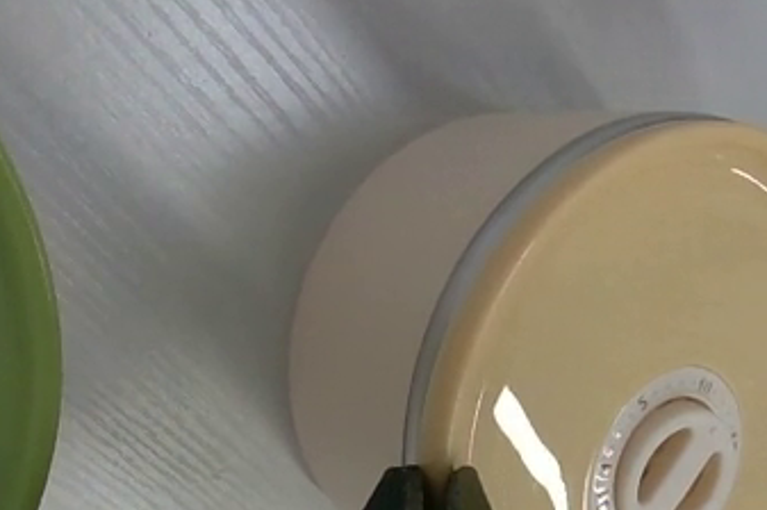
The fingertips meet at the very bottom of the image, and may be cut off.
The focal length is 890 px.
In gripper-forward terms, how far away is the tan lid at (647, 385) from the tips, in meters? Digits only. 0.025
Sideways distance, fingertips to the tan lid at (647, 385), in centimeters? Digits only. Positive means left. -4.1
